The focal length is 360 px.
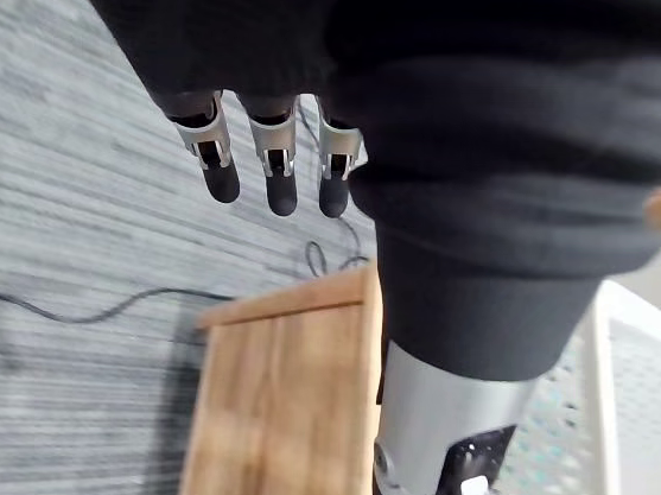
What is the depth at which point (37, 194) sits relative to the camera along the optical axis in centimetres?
48.9

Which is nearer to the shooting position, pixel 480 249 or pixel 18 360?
pixel 480 249

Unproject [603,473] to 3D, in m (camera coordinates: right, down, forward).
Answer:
(0.130, 0.107, 0.161)

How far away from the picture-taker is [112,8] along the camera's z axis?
2.49 inches

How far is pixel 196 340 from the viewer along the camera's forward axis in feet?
1.880

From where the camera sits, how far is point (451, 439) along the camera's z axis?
0.066m

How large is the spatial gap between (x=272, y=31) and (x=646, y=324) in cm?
39.1

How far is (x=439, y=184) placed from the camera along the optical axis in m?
0.053

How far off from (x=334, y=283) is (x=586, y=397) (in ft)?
0.698

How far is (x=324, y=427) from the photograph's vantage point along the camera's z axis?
299mm

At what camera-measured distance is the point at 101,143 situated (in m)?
0.545

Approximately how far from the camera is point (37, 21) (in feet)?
1.724

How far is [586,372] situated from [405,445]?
0.159 meters

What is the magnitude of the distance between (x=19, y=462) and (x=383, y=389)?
559 mm

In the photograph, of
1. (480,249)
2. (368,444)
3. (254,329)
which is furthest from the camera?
(254,329)

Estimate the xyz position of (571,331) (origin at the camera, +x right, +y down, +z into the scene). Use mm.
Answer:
(43, 15, 62)

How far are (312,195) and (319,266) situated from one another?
6.02 inches

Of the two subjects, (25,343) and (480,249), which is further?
(25,343)

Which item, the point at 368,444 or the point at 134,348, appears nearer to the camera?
the point at 368,444

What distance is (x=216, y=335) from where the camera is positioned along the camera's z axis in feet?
1.694

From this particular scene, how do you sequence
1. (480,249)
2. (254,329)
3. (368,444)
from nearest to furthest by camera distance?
(480,249), (368,444), (254,329)

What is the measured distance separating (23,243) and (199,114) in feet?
1.623

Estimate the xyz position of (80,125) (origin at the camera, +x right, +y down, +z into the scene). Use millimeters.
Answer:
(-356, -173, 534)
